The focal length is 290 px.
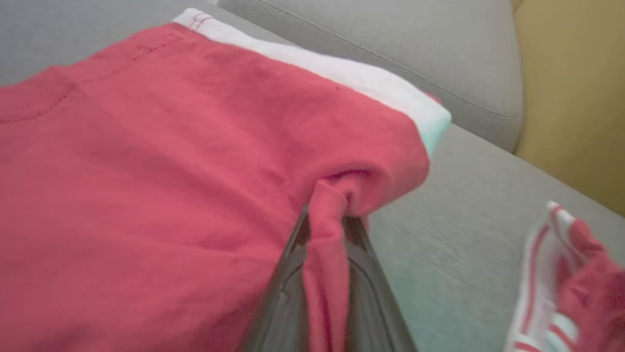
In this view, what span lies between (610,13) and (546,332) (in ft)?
1.769

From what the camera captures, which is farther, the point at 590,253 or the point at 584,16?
the point at 584,16

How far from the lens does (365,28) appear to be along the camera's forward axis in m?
0.464

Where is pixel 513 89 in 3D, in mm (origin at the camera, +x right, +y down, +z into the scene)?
(347, -150, 490)

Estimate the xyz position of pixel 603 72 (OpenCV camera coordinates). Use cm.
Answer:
(37.2, -13.3, 35.0)

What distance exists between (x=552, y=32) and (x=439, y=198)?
65.7 centimetres

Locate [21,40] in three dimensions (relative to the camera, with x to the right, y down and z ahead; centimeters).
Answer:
(-20.5, -9.5, 20.7)

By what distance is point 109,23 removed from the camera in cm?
24.9

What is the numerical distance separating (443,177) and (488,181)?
0.150 feet

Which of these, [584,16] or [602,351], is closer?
[602,351]

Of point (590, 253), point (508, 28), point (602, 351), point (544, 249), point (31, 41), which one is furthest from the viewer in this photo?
point (508, 28)

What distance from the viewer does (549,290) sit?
15.3 centimetres

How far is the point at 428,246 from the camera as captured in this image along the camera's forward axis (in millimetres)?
163

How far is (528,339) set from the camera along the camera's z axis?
129 millimetres

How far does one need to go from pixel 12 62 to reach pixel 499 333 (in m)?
0.329

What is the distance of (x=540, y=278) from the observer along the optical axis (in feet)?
0.532

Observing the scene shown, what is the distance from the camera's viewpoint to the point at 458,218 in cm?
18.4

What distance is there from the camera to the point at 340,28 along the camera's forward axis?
1.515ft

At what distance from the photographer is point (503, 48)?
0.592 meters

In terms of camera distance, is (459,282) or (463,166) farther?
(463,166)

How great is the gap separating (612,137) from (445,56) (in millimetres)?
247

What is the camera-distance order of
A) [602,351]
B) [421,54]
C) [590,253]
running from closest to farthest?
[602,351] → [590,253] → [421,54]

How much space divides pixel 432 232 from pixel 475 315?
0.159ft
